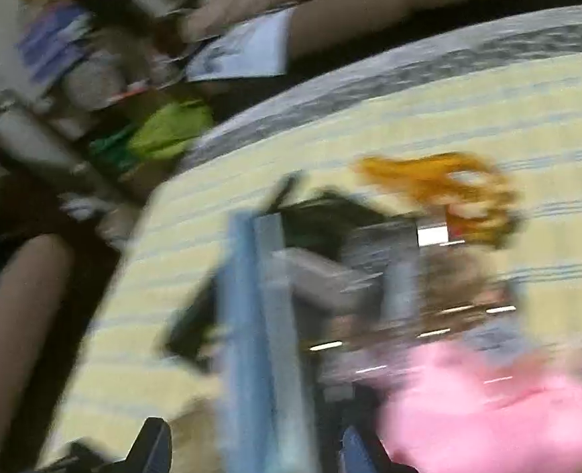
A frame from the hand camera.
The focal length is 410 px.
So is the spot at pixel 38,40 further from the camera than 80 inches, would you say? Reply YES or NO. NO
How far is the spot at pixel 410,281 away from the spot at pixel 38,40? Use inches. 74.5
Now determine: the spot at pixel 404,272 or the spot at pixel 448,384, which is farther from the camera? spot at pixel 404,272
